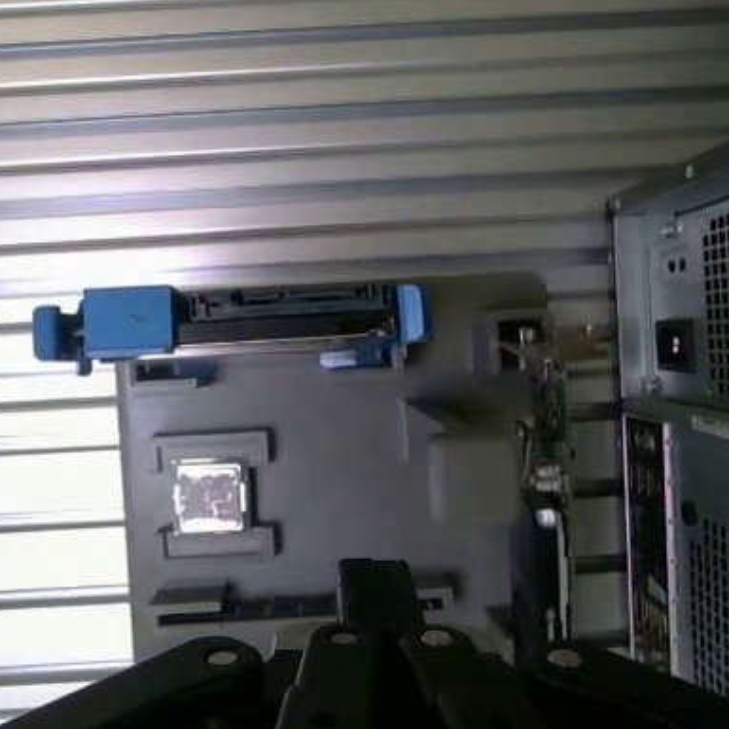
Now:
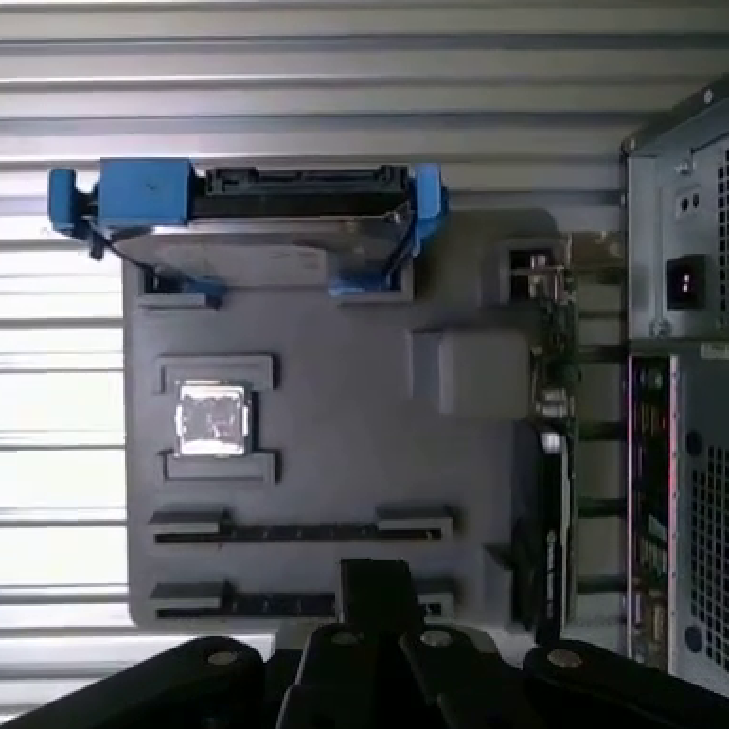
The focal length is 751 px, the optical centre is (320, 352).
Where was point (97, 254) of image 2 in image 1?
[85, 371]
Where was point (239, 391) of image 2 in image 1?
[236, 468]
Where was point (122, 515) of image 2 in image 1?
[124, 591]
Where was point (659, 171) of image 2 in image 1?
[645, 230]
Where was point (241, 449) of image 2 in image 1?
[240, 525]
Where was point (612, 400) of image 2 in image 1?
[608, 456]
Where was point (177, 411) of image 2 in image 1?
[174, 491]
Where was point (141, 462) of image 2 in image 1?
[141, 540]
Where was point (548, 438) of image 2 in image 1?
[543, 514]
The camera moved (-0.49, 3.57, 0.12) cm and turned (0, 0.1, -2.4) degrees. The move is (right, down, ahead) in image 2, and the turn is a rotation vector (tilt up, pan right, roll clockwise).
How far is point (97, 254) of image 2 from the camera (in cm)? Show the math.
In image 1: (85, 371)
Lens distortion: small
With the camera's turn undone = (85, 371) rotated by (0, -0.1, 2.4) degrees = (83, 361)
Shift in y = 361 − 254 = 107 px
Pixels from centre = 361 − 352 = 9 px
Depth = (focal length × move down − pixels from centre × move ahead) / shift = (751 × 3.57 − 9 × 0.12) / 107 = (2681.07 − 1.08) / 107 = 2679.99 / 107 = 25.0 cm
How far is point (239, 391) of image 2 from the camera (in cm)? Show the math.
In image 1: (236, 468)
Lens distortion: small
With the camera's turn undone = (236, 468) rotated by (0, -0.1, 2.4) degrees = (230, 464)
Shift in y = 464 − 391 = 73 px
Pixels from centre = 464 − 352 = 112 px
Depth = (focal length × move down − pixels from centre × move ahead) / shift = (751 × 3.57 − 112 × 0.12) / 73 = (2681.07 − 13.44) / 73 = 2667.63 / 73 = 36.5 cm
